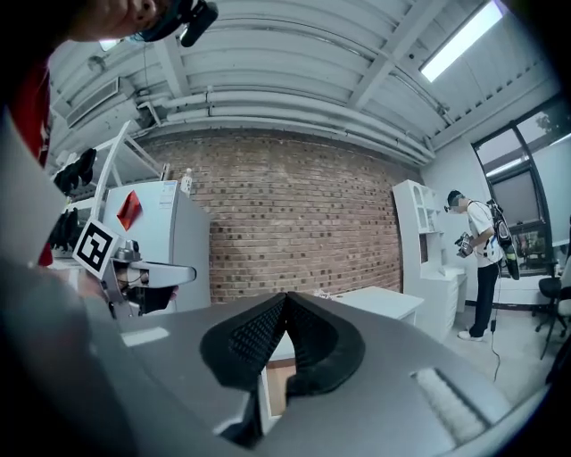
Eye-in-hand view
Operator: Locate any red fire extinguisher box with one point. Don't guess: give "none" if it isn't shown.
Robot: none
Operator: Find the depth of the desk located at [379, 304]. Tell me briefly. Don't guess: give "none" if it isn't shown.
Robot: 78.4 centimeters, roughly.
